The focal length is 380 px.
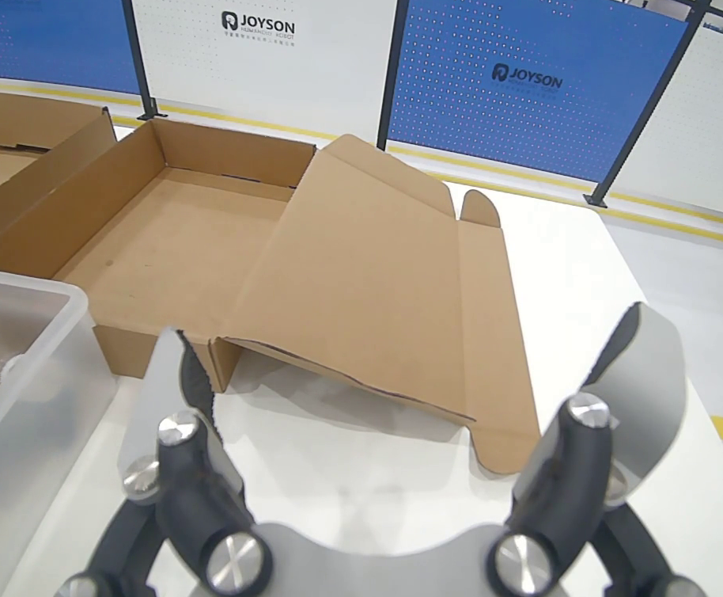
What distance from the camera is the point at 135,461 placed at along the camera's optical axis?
82 millimetres

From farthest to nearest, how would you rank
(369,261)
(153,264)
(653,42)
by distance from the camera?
(653,42)
(153,264)
(369,261)

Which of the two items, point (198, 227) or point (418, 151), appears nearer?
point (198, 227)

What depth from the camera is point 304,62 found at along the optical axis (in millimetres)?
2179

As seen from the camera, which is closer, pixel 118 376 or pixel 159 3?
pixel 118 376

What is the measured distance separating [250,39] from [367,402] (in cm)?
246.3

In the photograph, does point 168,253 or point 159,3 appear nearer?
point 168,253

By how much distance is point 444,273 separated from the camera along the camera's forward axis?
1.342ft

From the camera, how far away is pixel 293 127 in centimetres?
245.1

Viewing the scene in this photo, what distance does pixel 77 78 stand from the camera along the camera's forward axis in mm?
2439

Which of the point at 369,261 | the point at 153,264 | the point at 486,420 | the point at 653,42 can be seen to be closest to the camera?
the point at 486,420

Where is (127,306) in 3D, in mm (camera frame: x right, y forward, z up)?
(-213, 354, -7)

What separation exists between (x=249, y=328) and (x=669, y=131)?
2719 millimetres

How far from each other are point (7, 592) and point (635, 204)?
3010 mm

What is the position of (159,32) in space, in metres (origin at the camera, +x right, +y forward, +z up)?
(-1.150, 2.177, 1.512)

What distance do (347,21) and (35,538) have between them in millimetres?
2403

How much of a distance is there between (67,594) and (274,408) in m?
0.239

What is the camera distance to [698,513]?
0.867ft

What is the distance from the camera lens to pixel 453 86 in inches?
83.62

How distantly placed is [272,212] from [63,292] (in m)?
0.273

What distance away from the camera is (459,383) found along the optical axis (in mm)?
312

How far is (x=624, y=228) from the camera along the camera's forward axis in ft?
6.831

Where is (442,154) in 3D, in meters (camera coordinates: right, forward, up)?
(0.520, 2.409, 0.912)
